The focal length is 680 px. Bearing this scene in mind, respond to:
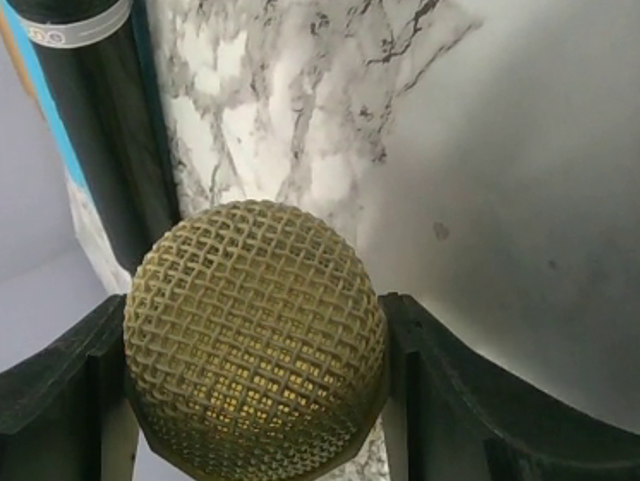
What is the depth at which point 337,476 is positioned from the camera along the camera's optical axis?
28.3 cm

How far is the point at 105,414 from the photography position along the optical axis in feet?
0.364

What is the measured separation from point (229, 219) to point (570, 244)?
0.197 ft

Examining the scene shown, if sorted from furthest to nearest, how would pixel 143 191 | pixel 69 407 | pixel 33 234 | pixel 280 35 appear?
pixel 33 234 > pixel 143 191 > pixel 280 35 > pixel 69 407

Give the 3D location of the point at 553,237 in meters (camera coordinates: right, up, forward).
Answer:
(0.039, 0.000, 0.113)

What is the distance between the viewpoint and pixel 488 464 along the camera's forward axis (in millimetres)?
70

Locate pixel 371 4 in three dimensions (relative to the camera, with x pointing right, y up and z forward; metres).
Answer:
(0.009, 0.044, 0.124)

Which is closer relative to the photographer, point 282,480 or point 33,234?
point 282,480

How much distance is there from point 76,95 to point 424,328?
6.26 inches

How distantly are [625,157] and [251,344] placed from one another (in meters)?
0.066

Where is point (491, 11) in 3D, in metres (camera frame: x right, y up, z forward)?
(0.026, 0.034, 0.101)

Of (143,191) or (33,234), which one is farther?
(33,234)

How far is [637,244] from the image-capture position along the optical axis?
99mm

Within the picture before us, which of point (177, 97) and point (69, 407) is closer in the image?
point (69, 407)

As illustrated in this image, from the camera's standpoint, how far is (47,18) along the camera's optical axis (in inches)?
7.75

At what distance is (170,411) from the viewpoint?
0.378 ft

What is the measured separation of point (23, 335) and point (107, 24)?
583 mm

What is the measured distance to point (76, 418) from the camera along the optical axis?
0.097 meters

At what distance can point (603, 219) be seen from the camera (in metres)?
0.102

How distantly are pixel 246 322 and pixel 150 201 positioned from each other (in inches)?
6.79

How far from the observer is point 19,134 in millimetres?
494

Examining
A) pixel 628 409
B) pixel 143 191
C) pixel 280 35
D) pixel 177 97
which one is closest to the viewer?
pixel 628 409

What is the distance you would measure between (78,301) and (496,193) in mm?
685
